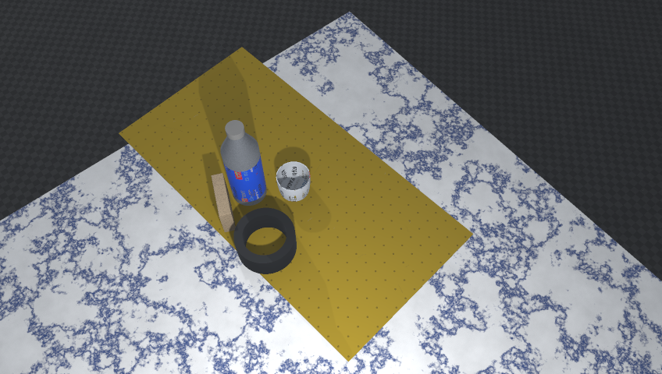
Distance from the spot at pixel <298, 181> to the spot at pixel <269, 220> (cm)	10.9
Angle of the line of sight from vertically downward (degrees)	30
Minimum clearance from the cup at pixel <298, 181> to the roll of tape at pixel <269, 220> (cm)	4.3
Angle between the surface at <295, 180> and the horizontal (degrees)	1
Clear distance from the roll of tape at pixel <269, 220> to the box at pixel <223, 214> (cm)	1.3
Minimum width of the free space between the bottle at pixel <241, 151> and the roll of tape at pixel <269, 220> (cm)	3.6
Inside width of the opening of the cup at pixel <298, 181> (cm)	5.9
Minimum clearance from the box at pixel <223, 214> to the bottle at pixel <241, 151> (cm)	0.7
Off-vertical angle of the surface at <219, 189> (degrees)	90
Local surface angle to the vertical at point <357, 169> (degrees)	90
